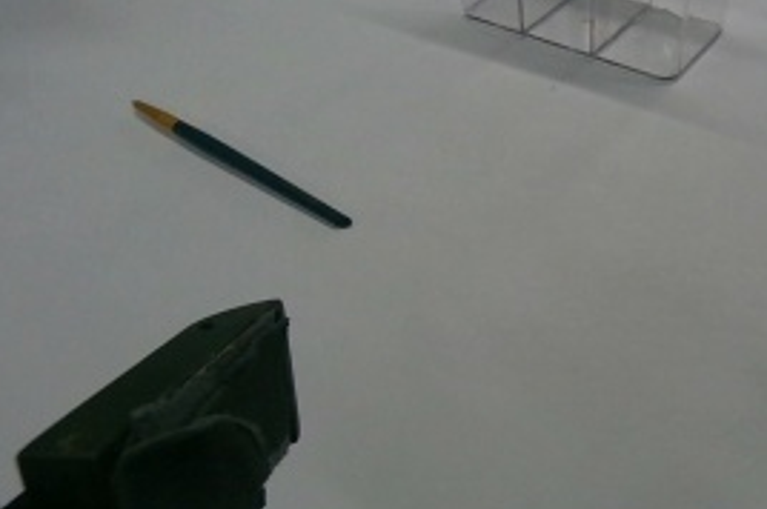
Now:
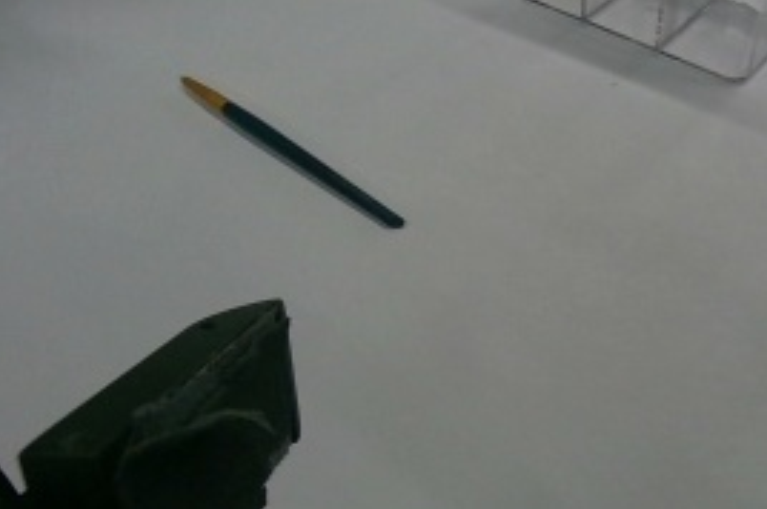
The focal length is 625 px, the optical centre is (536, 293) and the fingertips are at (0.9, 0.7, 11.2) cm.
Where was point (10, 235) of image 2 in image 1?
out of view
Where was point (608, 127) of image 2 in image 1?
[548, 127]
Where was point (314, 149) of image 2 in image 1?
[264, 160]
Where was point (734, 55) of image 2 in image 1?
[664, 57]
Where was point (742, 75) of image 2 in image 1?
[673, 74]
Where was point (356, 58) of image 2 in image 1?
[304, 77]
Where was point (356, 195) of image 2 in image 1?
[305, 200]
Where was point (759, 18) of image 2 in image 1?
[684, 23]
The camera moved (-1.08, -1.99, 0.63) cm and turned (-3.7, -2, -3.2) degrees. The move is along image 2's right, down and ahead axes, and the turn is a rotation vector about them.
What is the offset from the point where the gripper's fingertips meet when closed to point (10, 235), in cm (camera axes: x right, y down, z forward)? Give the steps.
Match in image 1: out of view, so can't triangulate
Estimated depth ≈ 24.2 cm
Right of the camera ≈ -20.6 cm
Down from the camera ≈ -2.3 cm
From the fingertips = (right, down, depth) − fingertips = (-20.6, -2.3, 24.2) − (0.9, 0.7, 11.2) = (-21.5, -3.0, 13.0) cm
If I closed now, would that point be between the fingertips? no
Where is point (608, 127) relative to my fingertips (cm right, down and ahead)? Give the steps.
Match in image 1: (548, 127)
Lens distortion: small
Without the rotation = (548, 127) rotated by (3.7, 2, 3.2) degrees = (581, 84)
Parallax in y = 84 − 127 = -43 px
Pixels from centre = 84 − 293 = -209 px
Depth = (focal length × move down − pixels from centre × move ahead) / parallax = (625 × (-1.99) − (-209) × 0.63) / (-43) = (-1243.75 − (-131.67)) / (-43) = -1112.08 / (-43) = 25.9 cm
Right of the camera = (x − centre x) × depth / focal length = (608 − 536) × 25.9 / 625 = 3.0 cm
Down from the camera = (y − centre y) × depth / focal length = (127 − 293) × 25.9 / 625 = -6.9 cm
From the fingertips = (right, down, depth) − fingertips = (3.0, -6.9, 25.9) − (0.9, 0.7, 11.2) = (2.1, -7.6, 14.7) cm
If I closed now, would that point be between the fingertips? no
